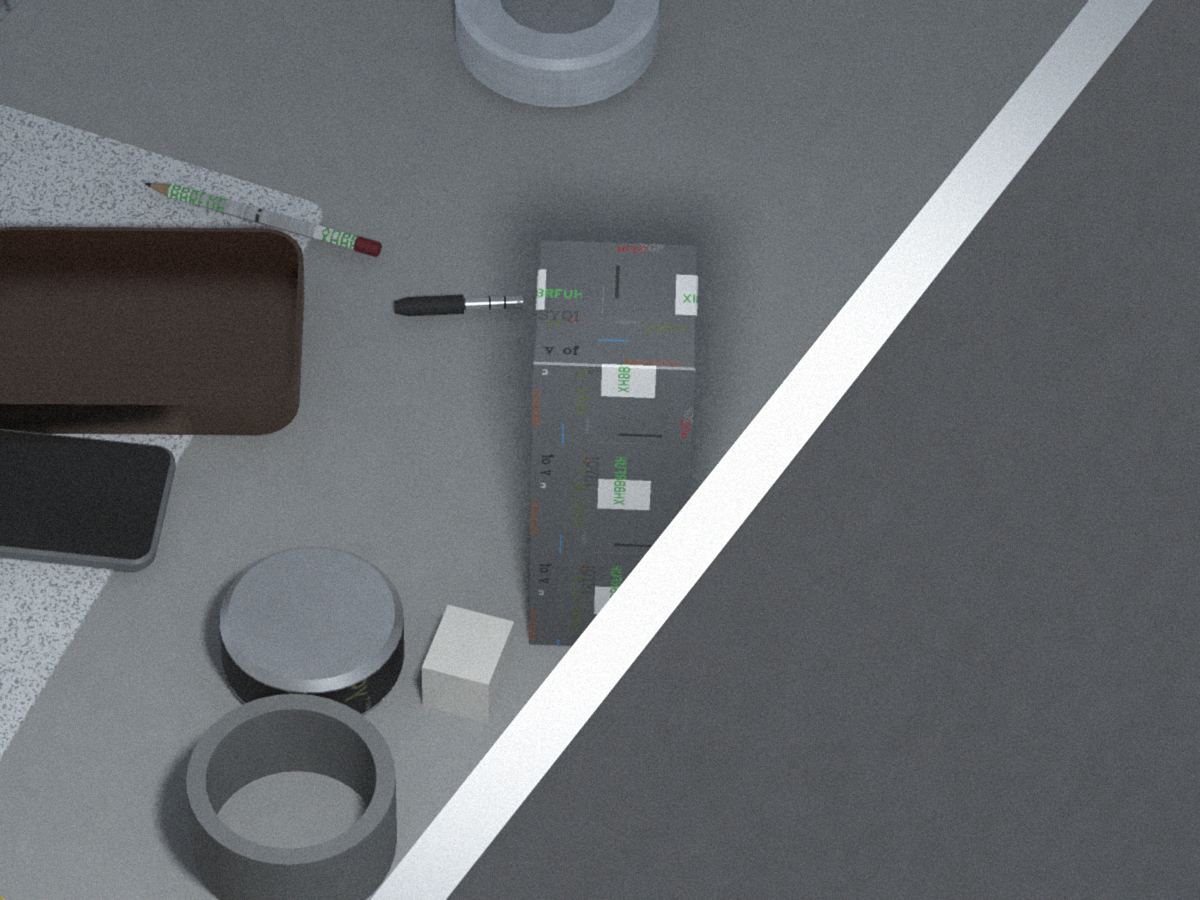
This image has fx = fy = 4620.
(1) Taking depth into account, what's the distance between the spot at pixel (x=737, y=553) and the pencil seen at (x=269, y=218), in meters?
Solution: 0.79 meters
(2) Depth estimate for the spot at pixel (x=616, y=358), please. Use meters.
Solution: 2.01 meters
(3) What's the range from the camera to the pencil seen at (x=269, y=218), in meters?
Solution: 2.32 meters
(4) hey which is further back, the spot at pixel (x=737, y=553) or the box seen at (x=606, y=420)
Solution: the box seen at (x=606, y=420)
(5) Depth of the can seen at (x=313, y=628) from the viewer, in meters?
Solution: 2.13 meters
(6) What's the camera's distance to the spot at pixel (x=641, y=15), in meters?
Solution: 2.38 meters
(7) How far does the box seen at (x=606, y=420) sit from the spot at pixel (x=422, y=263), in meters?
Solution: 0.30 meters
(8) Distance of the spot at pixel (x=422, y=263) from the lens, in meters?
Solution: 2.32 meters
